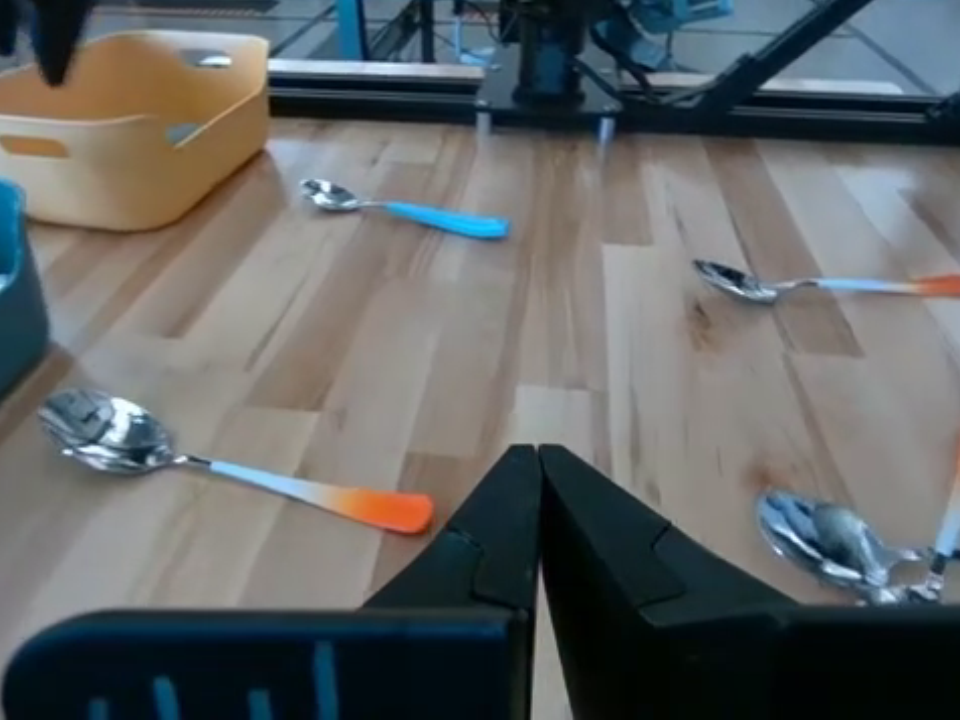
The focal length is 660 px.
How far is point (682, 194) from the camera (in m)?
0.48
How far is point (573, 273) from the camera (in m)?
0.40
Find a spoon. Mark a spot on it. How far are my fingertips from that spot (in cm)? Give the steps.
Where the fingertips would meet: pixel (540, 477), depth ≈ 11.0 cm
Spoon: pixel (105, 430), depth ≈ 26.8 cm
Ahead = object depth − fingertip depth = 26.8 − 11.0 = 15.8 cm
Right of the fingertips ≈ -16.4 cm
Down from the fingertips ≈ 0.9 cm
Straight-line distance = √(ahead² + right² + down²) = √(15.8² + (-16.4)² + 0.9²) = 22.8 cm
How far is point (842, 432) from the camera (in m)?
0.29
